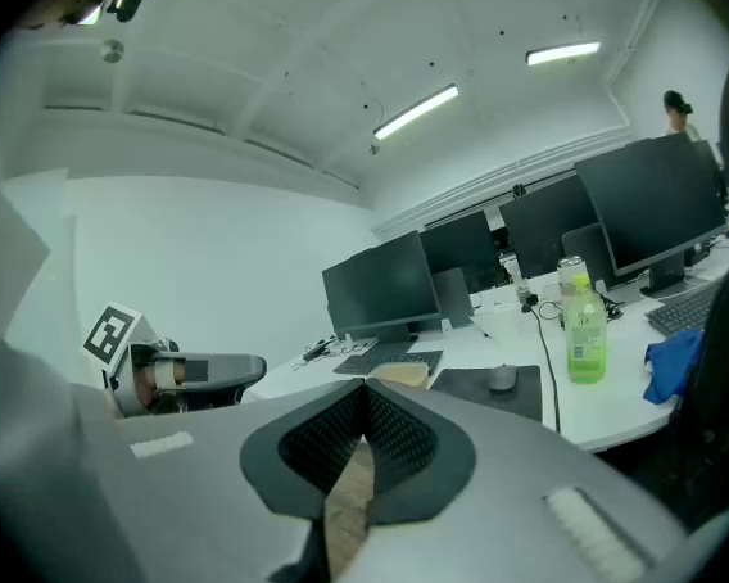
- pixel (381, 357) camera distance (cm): 71
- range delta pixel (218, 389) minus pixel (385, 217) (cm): -339
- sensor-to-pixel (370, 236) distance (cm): 344
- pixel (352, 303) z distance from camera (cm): 86
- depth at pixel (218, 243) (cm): 150
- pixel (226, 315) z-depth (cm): 144
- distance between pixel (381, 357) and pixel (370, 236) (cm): 300
